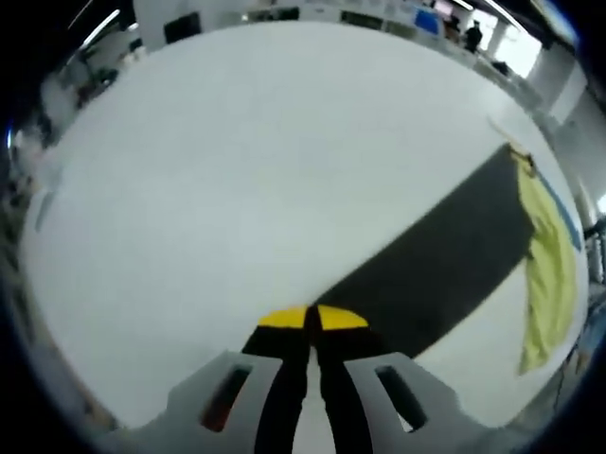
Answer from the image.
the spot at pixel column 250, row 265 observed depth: 0.139 m
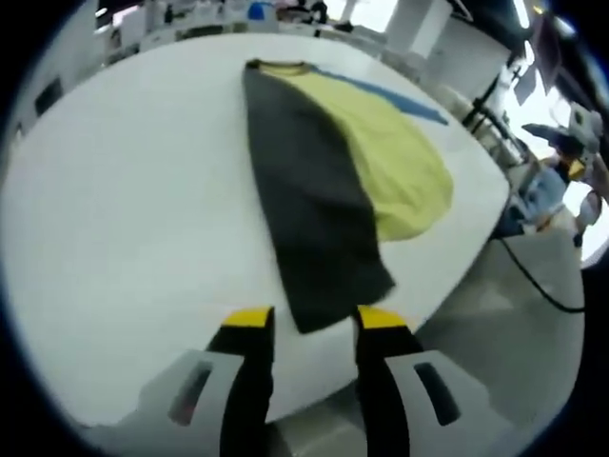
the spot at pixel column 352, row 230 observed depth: 0.167 m
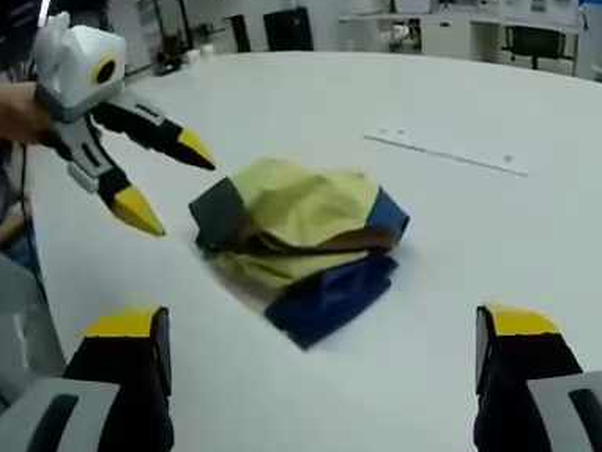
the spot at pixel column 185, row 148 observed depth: 0.290 m
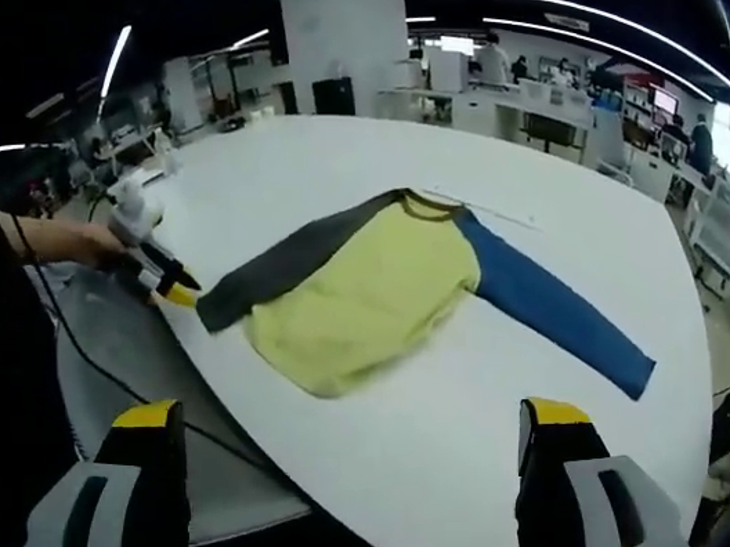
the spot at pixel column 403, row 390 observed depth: 0.298 m
